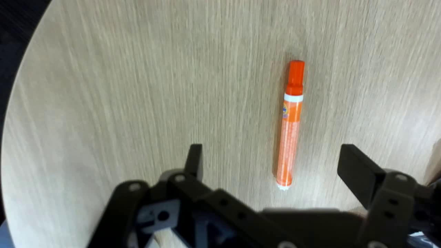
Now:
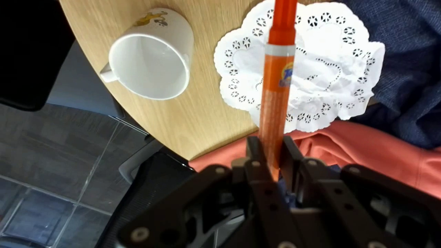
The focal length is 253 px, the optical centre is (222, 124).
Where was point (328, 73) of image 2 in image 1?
out of view
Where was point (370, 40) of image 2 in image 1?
out of view
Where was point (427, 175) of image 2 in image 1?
out of view
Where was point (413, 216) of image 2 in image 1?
on the gripper
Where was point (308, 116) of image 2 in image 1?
out of view
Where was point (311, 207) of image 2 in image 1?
on the gripper
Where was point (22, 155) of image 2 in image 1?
out of view
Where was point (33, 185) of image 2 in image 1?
out of view
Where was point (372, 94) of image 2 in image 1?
out of view
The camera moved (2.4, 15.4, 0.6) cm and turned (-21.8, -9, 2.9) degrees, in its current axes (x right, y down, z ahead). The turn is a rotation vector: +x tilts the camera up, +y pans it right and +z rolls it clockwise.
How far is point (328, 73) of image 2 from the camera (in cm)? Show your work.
Same point in image 1: out of view, so can't triangulate
Depth by eye: about 36.7 cm
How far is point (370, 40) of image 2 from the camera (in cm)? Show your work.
Same point in image 1: out of view, so can't triangulate
Depth by eye: about 31.8 cm
